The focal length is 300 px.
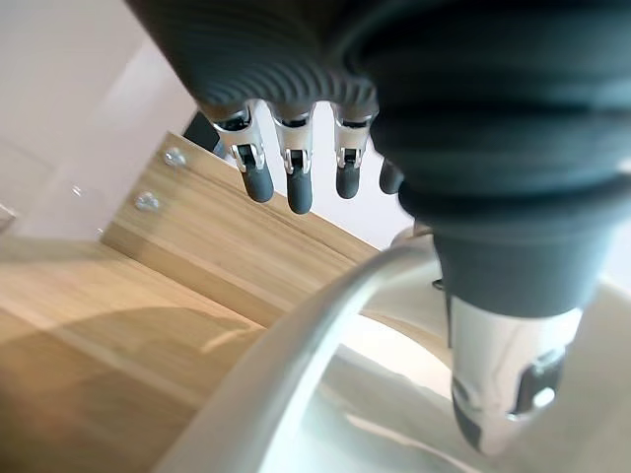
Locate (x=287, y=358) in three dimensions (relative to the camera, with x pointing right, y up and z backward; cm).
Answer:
(-0.8, -2.5, -6.5)

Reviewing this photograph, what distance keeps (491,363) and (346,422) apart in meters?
0.084

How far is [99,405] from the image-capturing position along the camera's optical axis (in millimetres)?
62

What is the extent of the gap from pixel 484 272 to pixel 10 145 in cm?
24.1

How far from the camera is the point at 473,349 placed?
0.071 metres

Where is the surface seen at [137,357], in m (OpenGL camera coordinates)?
(-0.051, -0.031, -0.082)

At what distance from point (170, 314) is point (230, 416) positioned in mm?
67

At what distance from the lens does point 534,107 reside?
42 mm

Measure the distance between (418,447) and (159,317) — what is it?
12.2cm

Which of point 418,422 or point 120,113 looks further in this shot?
point 120,113

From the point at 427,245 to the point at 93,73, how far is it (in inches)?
8.66

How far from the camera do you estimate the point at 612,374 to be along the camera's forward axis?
0.306 ft

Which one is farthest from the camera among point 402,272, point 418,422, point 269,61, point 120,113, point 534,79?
point 120,113

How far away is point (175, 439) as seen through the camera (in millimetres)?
63

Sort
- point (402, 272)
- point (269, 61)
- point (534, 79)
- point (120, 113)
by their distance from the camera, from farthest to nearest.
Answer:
1. point (120, 113)
2. point (402, 272)
3. point (269, 61)
4. point (534, 79)

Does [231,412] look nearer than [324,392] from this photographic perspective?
Yes

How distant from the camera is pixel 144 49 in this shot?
184mm

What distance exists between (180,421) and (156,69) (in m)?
0.195

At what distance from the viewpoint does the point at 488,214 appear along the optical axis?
0.049 m

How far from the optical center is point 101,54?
0.606ft

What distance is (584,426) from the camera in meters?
0.092

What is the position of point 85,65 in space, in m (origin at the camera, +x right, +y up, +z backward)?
(-0.146, 0.110, -0.183)

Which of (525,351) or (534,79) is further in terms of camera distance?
(525,351)
